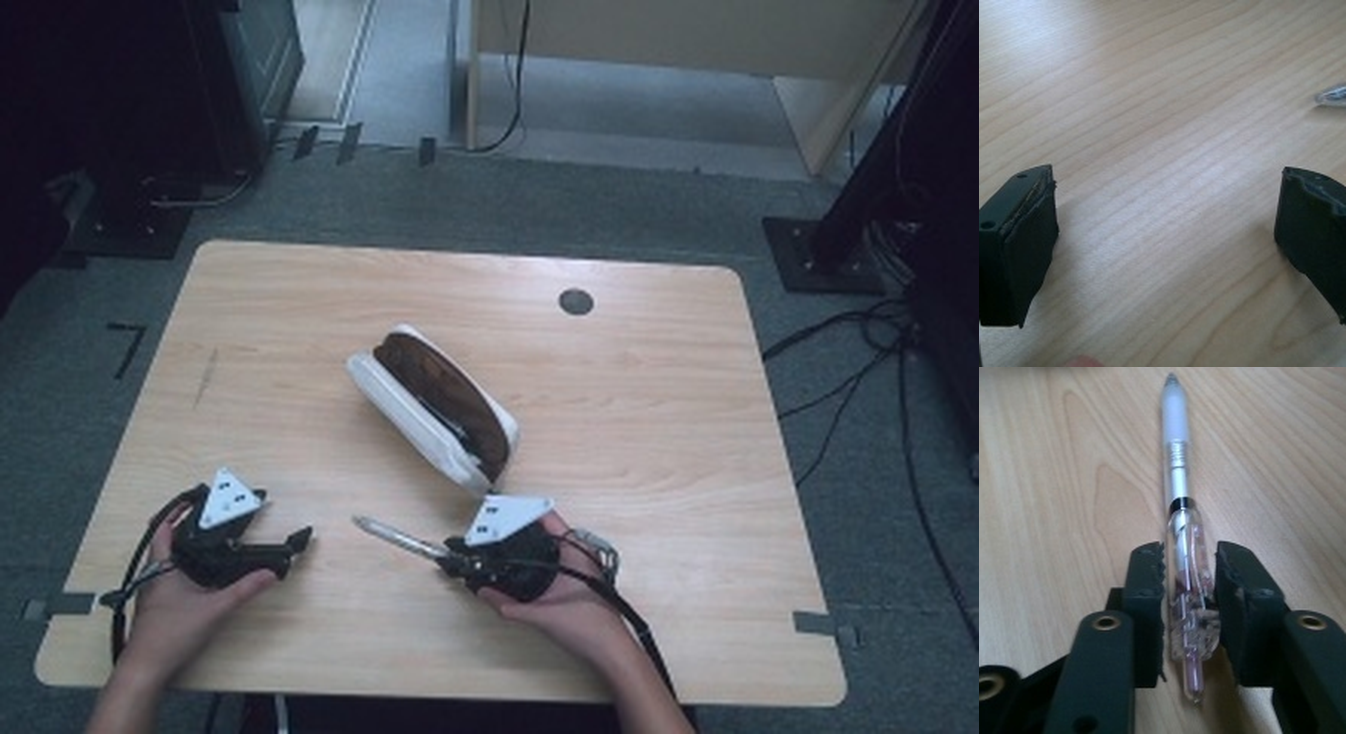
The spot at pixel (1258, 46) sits 14.8cm from the camera.
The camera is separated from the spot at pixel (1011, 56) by 13.6cm.
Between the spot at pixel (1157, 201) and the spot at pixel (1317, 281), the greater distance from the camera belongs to the spot at pixel (1157, 201).
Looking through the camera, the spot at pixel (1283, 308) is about 9.8cm away.
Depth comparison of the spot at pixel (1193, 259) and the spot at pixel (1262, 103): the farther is the spot at pixel (1262, 103).
